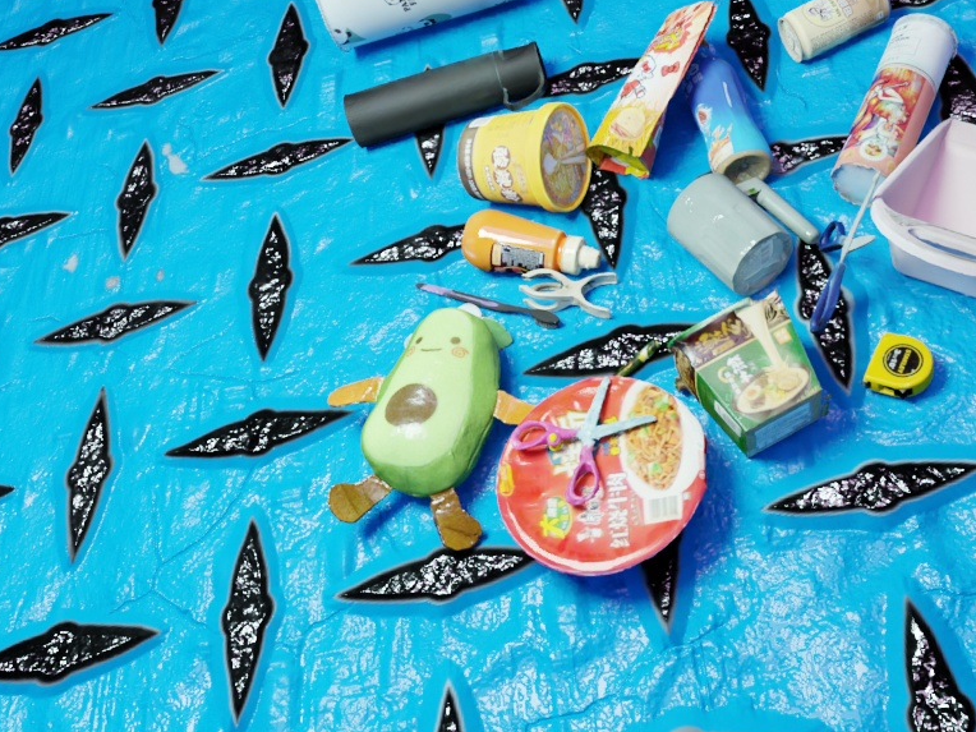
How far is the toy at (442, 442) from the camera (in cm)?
114.1
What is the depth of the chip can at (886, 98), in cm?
122.2
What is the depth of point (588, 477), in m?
1.028
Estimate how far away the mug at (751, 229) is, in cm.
118.4
